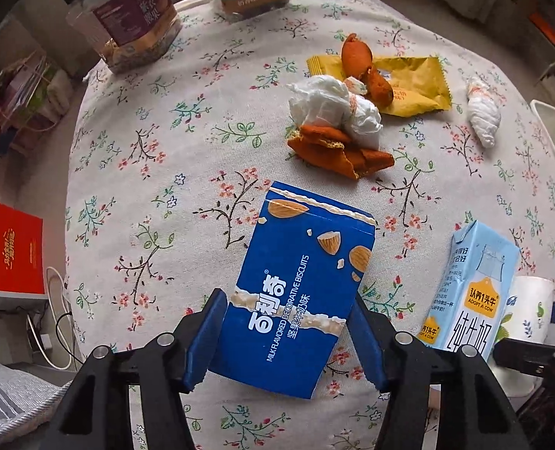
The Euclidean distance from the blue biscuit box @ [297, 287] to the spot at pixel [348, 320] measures 32mm.
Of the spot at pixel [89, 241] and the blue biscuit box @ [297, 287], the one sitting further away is the spot at pixel [89, 241].
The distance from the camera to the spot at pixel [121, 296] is 150mm.
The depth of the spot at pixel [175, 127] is 181mm.
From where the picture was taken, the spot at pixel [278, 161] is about 163mm away.
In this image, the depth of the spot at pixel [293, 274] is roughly 101mm.
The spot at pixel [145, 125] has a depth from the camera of 186mm.
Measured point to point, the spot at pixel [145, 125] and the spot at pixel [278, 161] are 139mm apart.
